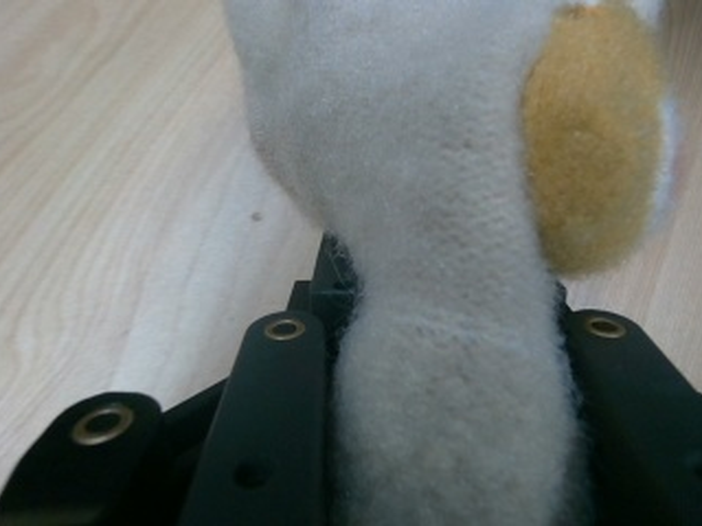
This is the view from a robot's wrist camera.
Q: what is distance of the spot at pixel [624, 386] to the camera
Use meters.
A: 0.061m
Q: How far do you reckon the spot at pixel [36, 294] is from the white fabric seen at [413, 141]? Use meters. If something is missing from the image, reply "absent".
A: 0.168m
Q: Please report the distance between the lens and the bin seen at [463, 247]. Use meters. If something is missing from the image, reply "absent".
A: absent
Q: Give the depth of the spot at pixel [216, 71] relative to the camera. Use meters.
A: 0.215m
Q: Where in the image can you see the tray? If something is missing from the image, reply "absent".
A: absent
